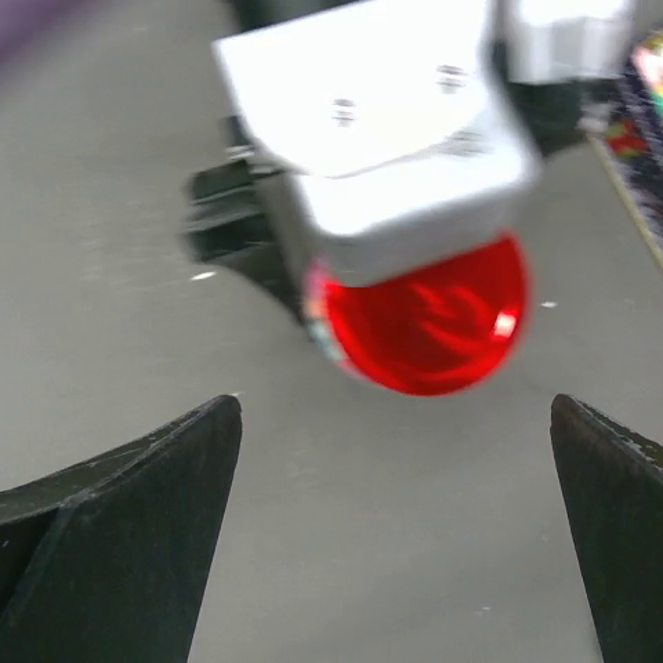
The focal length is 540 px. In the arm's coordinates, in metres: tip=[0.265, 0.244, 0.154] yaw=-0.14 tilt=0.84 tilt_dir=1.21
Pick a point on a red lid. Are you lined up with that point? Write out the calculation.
Red lid: pixel (426, 332)
Where the gripper would land if lowered straight down: (383, 399)
Gap right in the picture ≈ 0.013 m
Gap up in the picture ≈ 0.021 m
Picture right, in the arm's axes = (cos(yaw), sin(yaw)) = (cos(-0.14), sin(-0.14)) = (0.990, -0.140)
Picture up, in the arm's axes = (-sin(yaw), cos(yaw)) = (0.140, 0.990)
Move = gap right · picture right + gap up · picture up = 0.013 · (0.990, -0.140) + 0.021 · (0.140, 0.990) = (0.016, 0.019) m
New position = tip + move = (0.265, 0.244) + (0.016, 0.019) = (0.281, 0.263) m
Length of the move = √(0.016² + 0.019²) = 0.025 m
Lined up (within 0.02 m)? 0.025 ≥ 0.02, so no
